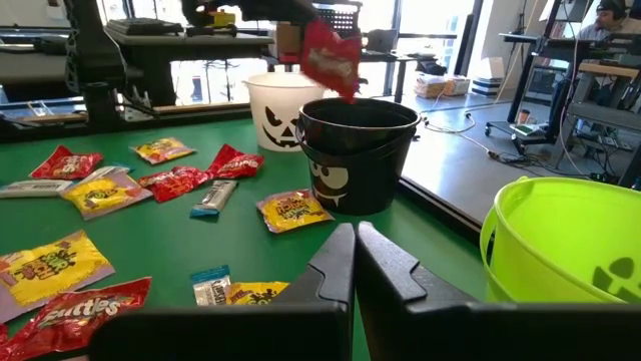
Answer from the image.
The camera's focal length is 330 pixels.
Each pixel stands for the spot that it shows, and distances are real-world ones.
Distance of point (113, 126) relative to point (504, 138)?
About 367.2 cm
Distance of point (533, 146) relative to point (21, 313)?
About 379.8 cm
Distance of point (396, 18) relative to point (140, 304)?
About 420.2 cm
What is the depth value of point (21, 313)?
About 25.0 cm
